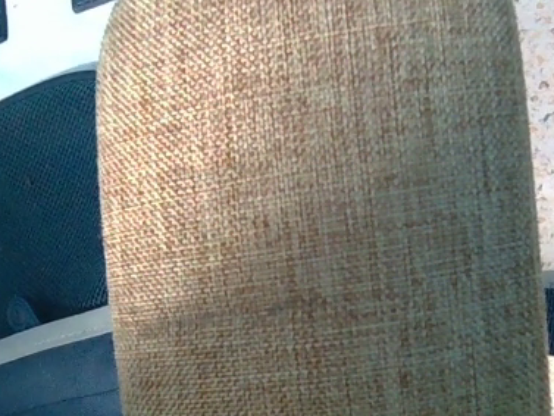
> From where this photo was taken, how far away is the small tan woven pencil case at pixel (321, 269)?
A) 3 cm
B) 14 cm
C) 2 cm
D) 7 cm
D
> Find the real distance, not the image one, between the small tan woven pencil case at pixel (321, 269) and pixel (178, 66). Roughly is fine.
3 cm
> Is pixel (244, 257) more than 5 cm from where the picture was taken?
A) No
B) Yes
B
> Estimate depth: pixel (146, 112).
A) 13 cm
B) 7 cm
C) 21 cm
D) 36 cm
B
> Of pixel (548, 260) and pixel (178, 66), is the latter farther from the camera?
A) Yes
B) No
B
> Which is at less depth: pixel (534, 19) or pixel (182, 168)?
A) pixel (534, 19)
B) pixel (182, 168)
B
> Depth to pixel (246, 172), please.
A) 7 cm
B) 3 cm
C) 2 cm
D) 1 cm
A
